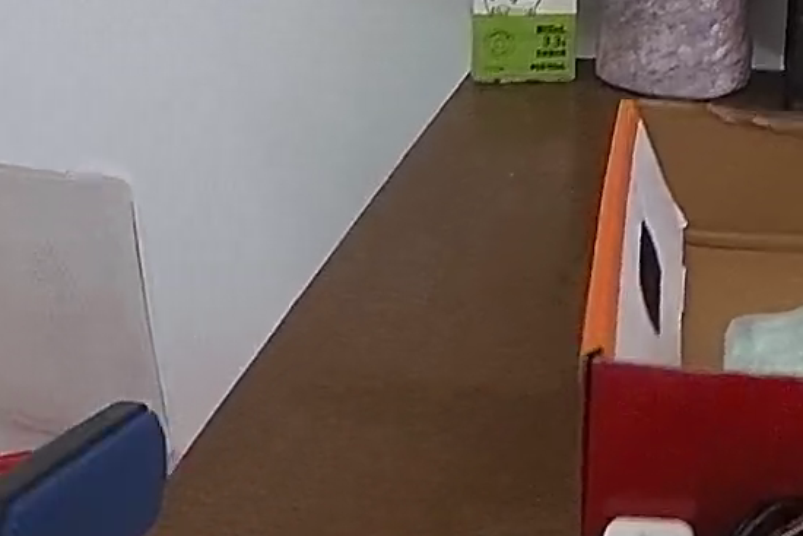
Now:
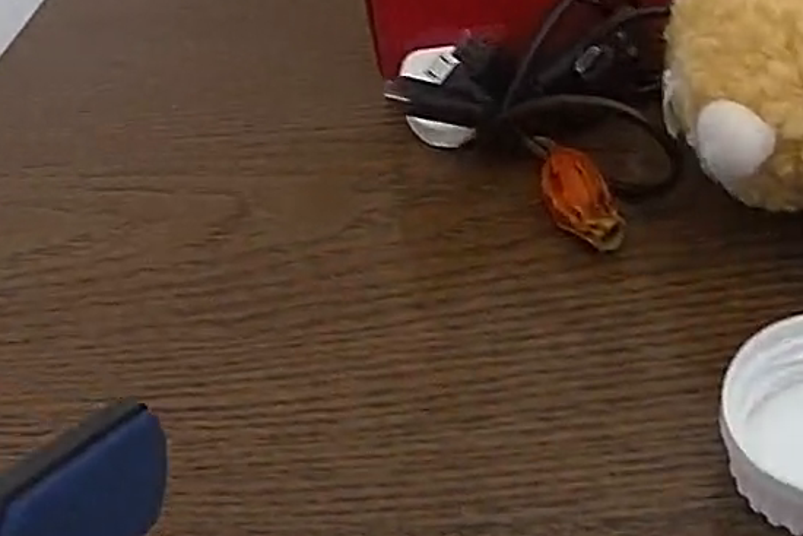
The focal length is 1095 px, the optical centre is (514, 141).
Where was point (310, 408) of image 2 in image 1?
out of view
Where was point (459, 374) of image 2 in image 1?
out of view
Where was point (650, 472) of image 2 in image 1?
out of view
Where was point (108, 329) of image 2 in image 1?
out of view
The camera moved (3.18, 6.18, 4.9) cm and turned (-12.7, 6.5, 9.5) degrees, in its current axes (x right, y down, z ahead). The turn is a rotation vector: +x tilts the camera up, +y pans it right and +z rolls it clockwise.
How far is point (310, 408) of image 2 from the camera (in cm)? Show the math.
Match in image 1: out of view, so can't triangulate
Estimated depth: about 20.6 cm
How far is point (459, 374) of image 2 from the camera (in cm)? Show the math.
Match in image 1: out of view, so can't triangulate
Estimated depth: about 21.1 cm
